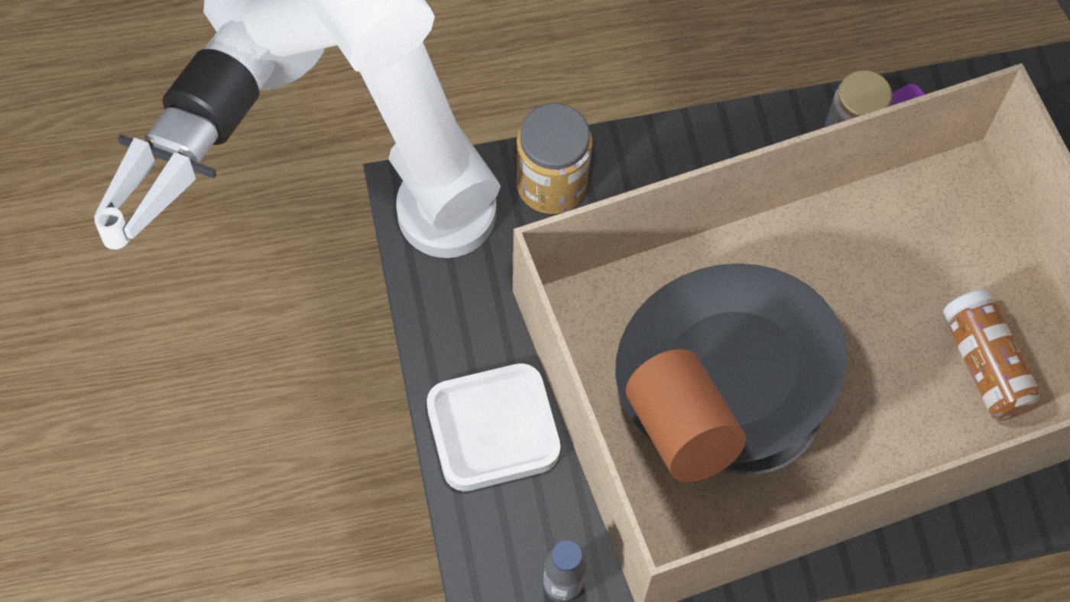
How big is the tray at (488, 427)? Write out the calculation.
Actual size ≈ 13.1 cm
Endpoints: (436, 441), (551, 412)
Size in the image = sqrt((551 - 436)^2 + (441 - 412)^2) = 119 px
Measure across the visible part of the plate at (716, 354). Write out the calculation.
Actual size ≈ 24.8 cm
Endpoints: (625, 328), (839, 391)
Size in the image = sqrt((839 - 625)^2 + (391 - 328)^2) = 223 px
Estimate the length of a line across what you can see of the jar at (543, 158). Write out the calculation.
Actual size ≈ 8.2 cm
Endpoints: (517, 158), (590, 158)
Size in the image = 590 - 517 = 73 px
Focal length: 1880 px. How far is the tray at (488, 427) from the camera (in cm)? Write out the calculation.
Depth = focal length * actual size / size in the image = 1880 * 13.1 / 119 = 207.0 cm
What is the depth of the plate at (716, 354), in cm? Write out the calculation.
Depth = focal length * actual size / size in the image = 1880 * 24.8 / 223 = 209.1 cm
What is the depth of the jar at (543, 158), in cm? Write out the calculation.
Depth = focal length * actual size / size in the image = 1880 * 8.2 / 73 = 211.2 cm
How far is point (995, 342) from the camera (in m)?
2.070
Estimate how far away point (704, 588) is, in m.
2.009
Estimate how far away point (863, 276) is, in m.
2.164
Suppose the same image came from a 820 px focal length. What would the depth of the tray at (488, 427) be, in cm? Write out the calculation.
Depth = focal length * actual size / size in the image = 820 * 13.1 / 119 = 90.3 cm
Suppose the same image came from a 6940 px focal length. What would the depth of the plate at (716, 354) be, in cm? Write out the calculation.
Depth = focal length * actual size / size in the image = 6940 * 24.8 / 223 = 771.8 cm
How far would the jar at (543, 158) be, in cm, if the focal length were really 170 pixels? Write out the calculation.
Depth = focal length * actual size / size in the image = 170 * 8.2 / 73 = 19.1 cm
